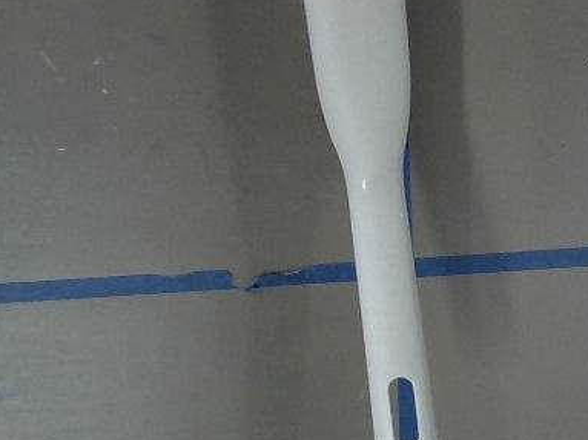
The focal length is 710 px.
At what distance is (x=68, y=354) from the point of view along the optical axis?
1.170 feet

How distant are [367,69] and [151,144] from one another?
115 mm

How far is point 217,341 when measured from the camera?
1.166 feet

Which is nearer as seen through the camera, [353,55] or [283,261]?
[353,55]

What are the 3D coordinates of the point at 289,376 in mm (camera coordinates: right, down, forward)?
(-2, 79, 359)

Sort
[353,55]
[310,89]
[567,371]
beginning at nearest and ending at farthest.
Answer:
1. [353,55]
2. [310,89]
3. [567,371]

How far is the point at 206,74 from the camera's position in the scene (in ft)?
1.09

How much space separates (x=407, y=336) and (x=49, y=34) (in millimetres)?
207

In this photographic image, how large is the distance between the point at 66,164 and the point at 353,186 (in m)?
0.14

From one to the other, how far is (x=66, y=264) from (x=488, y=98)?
0.707 ft

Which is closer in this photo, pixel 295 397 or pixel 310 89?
pixel 310 89

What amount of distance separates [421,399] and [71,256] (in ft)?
0.59

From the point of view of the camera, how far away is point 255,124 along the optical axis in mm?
336

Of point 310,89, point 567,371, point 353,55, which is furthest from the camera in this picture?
point 567,371

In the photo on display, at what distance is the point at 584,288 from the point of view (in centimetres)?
35.0

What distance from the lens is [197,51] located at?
0.33m

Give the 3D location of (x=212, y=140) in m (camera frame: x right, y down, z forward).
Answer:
(-0.038, -0.037, 0.338)

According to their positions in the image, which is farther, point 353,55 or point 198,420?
point 198,420

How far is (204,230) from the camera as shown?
0.34 meters

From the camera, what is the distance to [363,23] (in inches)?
10.90

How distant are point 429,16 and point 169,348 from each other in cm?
20.2

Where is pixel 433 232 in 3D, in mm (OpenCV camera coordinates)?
(68, 6, 344)

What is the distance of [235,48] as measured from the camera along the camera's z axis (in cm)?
33.0
